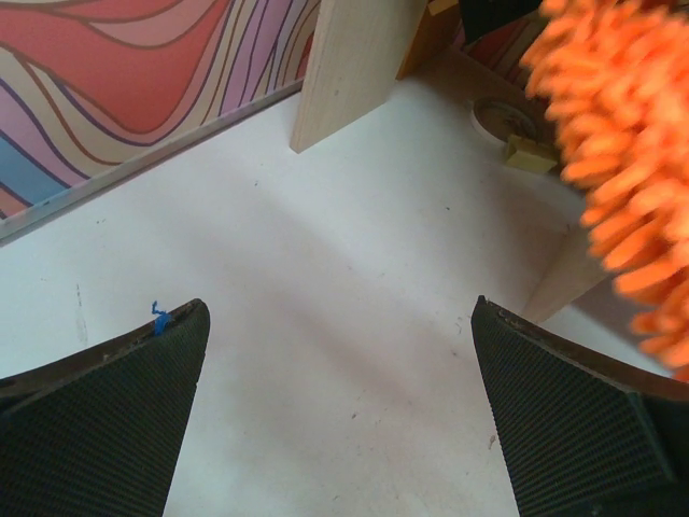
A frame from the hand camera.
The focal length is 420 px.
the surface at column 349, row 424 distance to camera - 264 millimeters
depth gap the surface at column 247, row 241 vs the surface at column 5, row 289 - 66 millimeters
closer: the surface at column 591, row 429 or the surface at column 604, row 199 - the surface at column 591, row 429
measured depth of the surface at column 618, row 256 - 166 millimeters
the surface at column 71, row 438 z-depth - 75 millimeters
